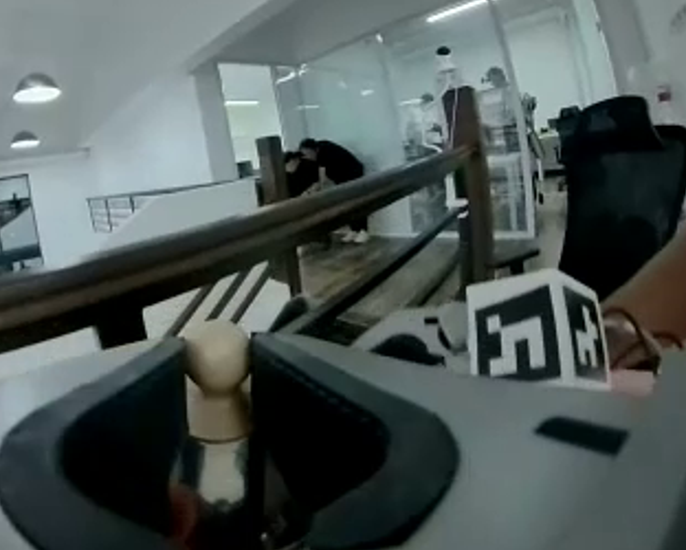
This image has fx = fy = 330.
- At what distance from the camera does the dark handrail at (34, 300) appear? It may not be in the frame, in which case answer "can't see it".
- 0.24 m
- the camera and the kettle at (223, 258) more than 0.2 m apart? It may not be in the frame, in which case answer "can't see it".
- can't see it
